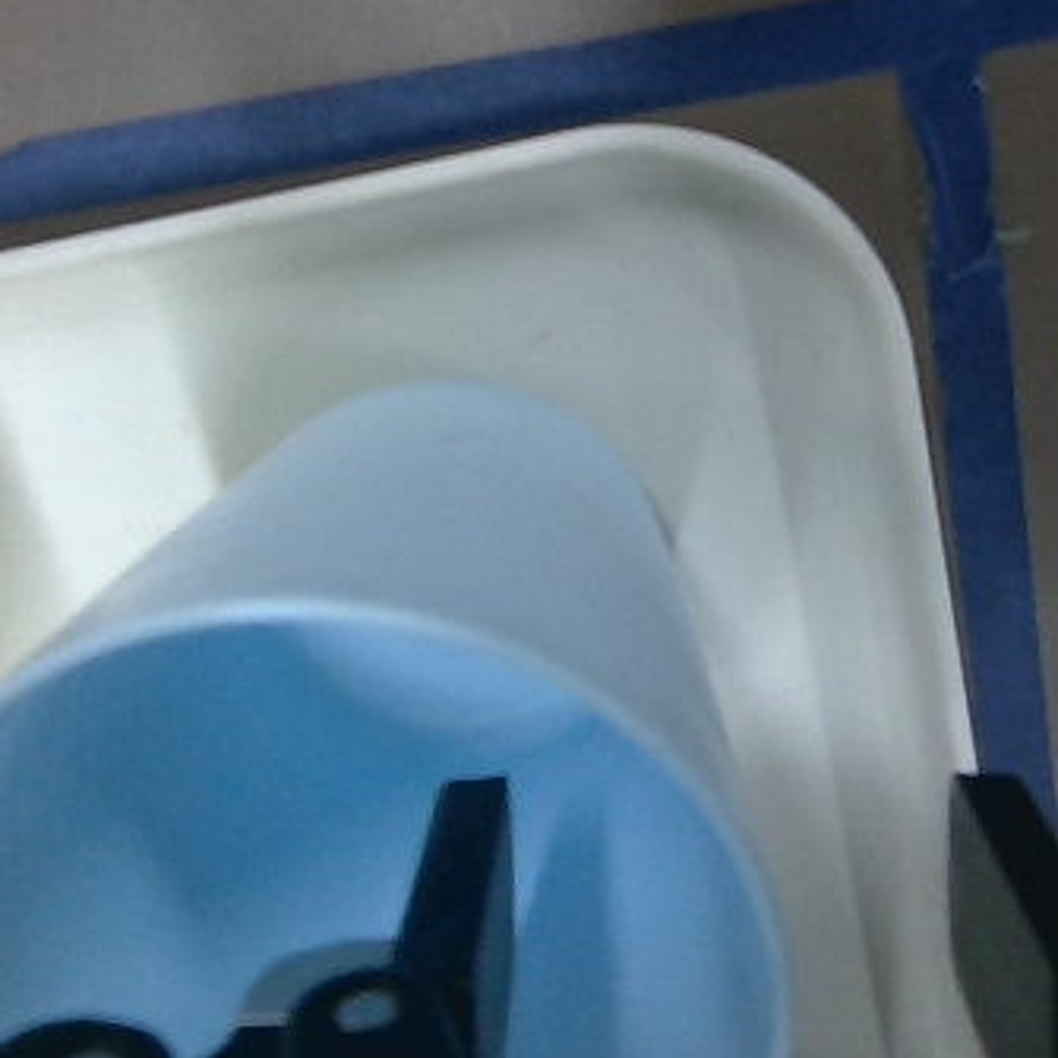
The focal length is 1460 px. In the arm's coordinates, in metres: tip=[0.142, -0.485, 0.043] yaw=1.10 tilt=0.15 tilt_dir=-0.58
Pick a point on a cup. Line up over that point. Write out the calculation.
Cup: at (168, 825)
Going straight down, the gripper lands at: (729, 859)
Gap right in the picture ≈ -0.062 m
Gap up in the picture ≈ 0.004 m
Picture right, in the arm's axes = (cos(yaw), sin(yaw)) = (cos(1.10), sin(1.10)) = (0.454, 0.891)
Picture up, in the arm's axes = (-sin(yaw), cos(yaw)) = (-0.891, 0.454)
Move = gap right * picture right + gap up * picture up = -0.062 * (0.454, 0.891) + 0.004 * (-0.891, 0.454) = (-0.032, -0.053) m
Goal = tip + move = (0.142, -0.485) + (-0.032, -0.053) = (0.110, -0.538) m
Distance to move = sqrt((-0.032)^2 + (-0.053)^2) = 0.062 m
Lined up before moving (within 0.02 m)? 0.062 >= 0.02, so no
